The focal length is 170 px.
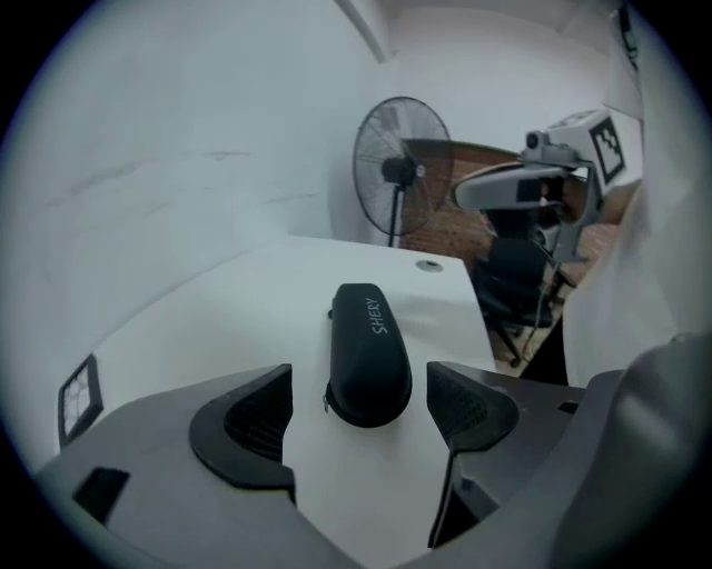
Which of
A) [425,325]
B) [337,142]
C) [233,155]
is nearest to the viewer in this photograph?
[425,325]

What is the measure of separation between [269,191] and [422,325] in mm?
579

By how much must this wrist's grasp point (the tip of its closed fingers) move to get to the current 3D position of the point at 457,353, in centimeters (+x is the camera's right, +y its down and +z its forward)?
(10.9, 3.2, 6.6)

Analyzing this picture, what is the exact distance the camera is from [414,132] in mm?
701

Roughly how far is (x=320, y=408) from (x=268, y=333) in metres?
0.12

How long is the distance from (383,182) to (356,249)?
0.70 m

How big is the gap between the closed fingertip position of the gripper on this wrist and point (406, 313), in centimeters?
14.5

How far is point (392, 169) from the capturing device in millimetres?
841

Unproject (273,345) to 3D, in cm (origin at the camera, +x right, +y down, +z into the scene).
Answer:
(-10.6, 7.6, 18.6)

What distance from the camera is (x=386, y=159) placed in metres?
0.80

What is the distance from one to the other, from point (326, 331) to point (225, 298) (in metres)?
0.21

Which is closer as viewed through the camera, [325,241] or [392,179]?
[325,241]

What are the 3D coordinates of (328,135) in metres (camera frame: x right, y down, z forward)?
(-0.147, -0.699, 0.635)

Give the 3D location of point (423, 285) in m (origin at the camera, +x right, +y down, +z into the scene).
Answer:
(0.121, 0.004, 0.311)

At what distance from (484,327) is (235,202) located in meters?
0.62

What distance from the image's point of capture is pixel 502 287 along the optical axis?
855mm

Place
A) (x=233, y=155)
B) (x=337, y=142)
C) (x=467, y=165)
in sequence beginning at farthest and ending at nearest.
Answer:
1. (x=467, y=165)
2. (x=337, y=142)
3. (x=233, y=155)

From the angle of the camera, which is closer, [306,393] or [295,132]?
[306,393]

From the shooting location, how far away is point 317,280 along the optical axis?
0.32 meters

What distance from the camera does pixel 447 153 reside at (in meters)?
0.89

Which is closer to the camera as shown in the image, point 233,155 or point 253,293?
point 253,293

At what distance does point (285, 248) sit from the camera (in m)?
0.47

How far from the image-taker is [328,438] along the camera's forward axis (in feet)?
0.35

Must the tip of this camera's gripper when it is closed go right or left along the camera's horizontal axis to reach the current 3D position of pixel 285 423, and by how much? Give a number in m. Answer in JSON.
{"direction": "left", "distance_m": 0.044}

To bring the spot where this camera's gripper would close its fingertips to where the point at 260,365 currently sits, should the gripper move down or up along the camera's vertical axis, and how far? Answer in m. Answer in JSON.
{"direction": "down", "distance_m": 0.038}

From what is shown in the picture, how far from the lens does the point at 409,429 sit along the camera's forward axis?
11.2cm

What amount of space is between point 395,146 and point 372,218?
416 millimetres
